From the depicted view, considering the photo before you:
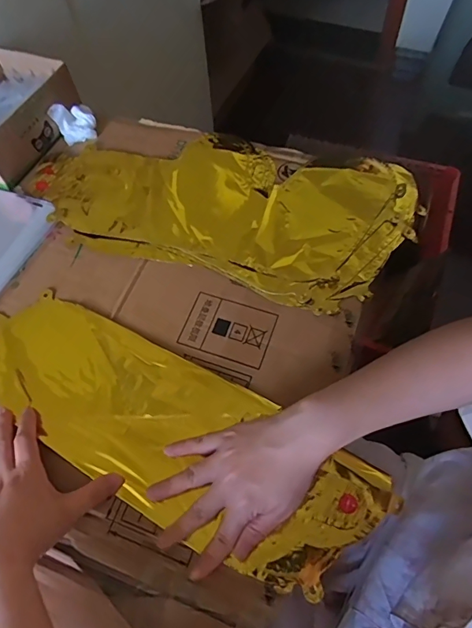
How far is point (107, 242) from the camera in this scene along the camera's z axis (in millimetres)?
530

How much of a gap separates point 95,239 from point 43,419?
0.217 metres

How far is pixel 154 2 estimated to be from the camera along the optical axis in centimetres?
121.6

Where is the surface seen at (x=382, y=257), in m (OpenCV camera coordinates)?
(0.168, -0.065, 0.512)

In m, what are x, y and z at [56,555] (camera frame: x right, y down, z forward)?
(-0.149, 0.201, 0.369)

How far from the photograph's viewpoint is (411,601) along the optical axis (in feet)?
1.265

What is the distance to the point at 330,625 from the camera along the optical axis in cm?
47.5

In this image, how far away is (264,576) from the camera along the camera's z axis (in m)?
0.359

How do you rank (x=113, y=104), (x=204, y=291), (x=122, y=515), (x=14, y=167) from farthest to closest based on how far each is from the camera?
(x=113, y=104) > (x=14, y=167) > (x=204, y=291) > (x=122, y=515)

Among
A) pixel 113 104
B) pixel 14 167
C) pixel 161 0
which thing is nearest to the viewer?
pixel 14 167

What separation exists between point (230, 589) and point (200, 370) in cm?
18.7

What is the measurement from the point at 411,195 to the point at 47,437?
0.495 metres

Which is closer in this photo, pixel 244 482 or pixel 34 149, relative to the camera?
pixel 244 482

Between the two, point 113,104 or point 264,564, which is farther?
point 113,104

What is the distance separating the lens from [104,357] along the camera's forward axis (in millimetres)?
451

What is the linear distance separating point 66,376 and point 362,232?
0.367 metres

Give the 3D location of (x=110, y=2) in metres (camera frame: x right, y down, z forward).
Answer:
(-0.349, -0.865, 1.230)

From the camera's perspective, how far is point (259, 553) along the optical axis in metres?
0.366

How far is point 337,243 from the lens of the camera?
523mm

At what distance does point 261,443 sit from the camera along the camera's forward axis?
366 mm

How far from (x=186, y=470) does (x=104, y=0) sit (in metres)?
1.351

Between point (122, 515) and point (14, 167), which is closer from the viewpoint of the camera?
point (122, 515)

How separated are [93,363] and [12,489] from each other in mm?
132
